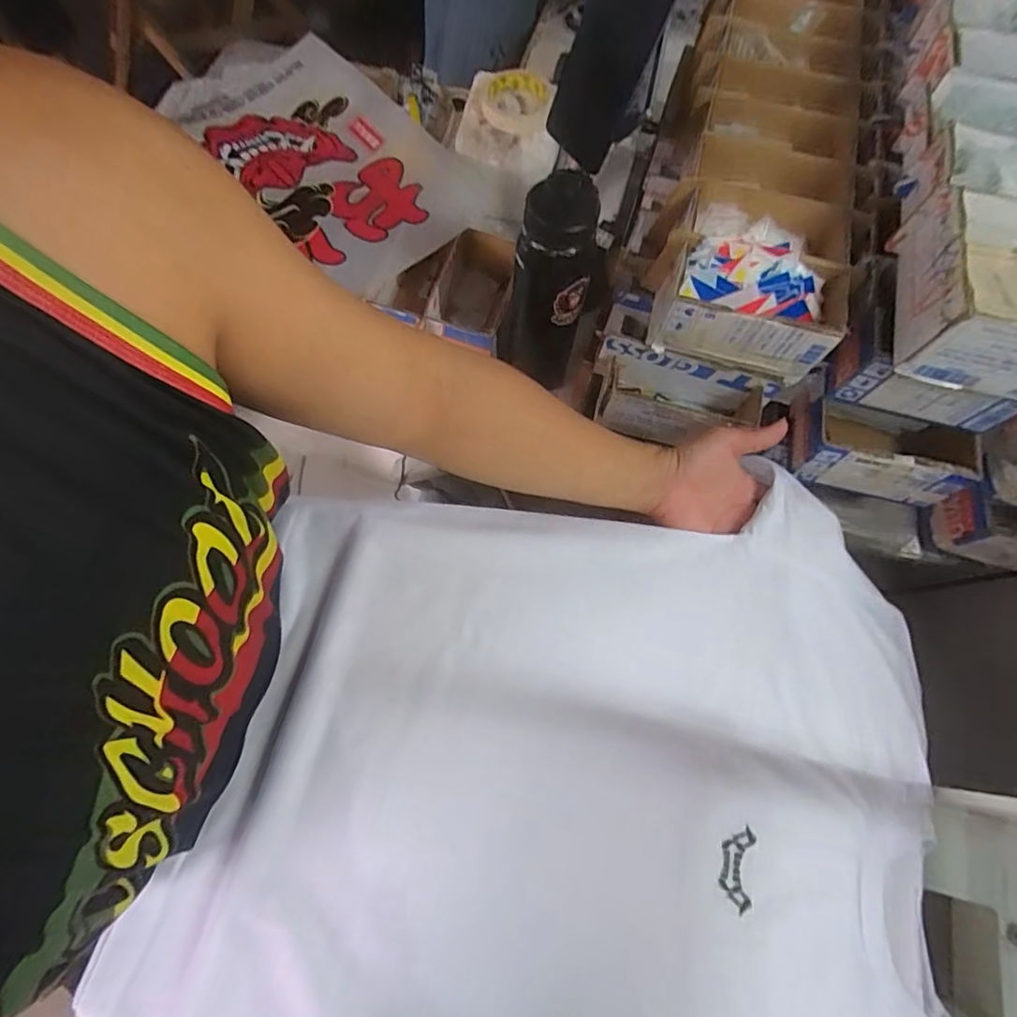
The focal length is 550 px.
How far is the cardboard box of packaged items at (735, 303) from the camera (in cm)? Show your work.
Edges: (646, 288), (848, 288)
Physical size ≈ 19.0 cm
Size in the image = 848 - 646 = 202 px
Distance from the camera = focal length * physical size / size in the image = 550 * 19.0 / 202 = 51.7 cm
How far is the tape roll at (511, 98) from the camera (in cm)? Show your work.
Edges: (480, 101), (549, 101)
Physical size ≈ 9.2 cm
Size in the image = 549 - 480 = 69 px
Distance from the camera = focal length * physical size / size in the image = 550 * 9.2 / 69 = 73.3 cm
